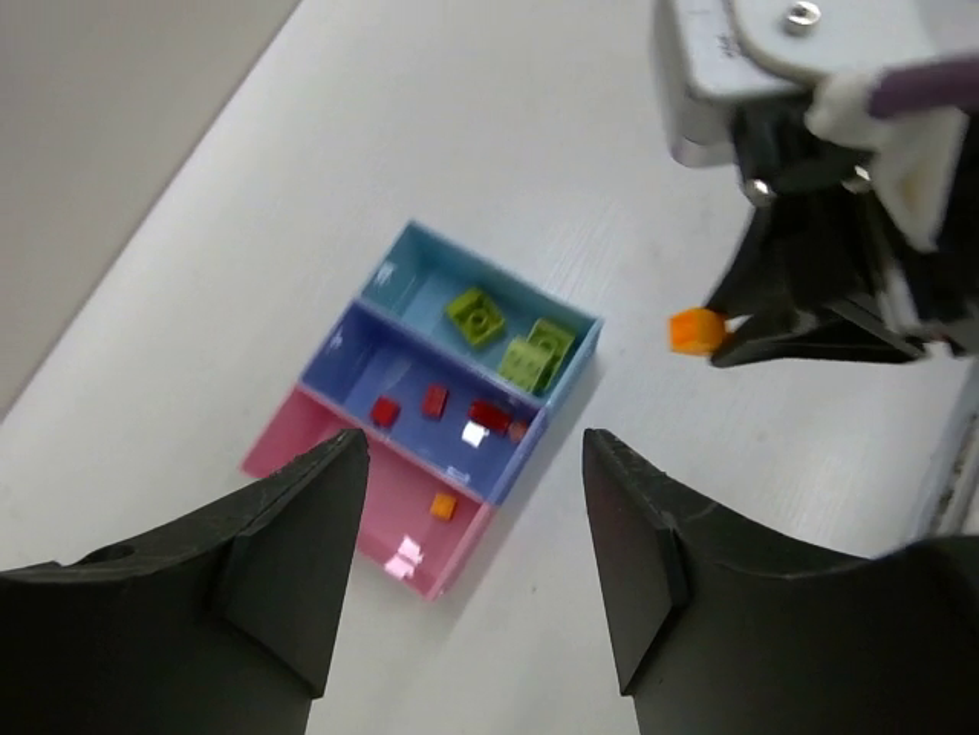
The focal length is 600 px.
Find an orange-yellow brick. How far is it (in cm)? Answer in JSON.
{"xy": [698, 329], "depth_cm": 25.2}
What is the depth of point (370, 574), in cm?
46.0
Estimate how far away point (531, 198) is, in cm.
52.5
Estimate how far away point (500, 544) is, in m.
0.456
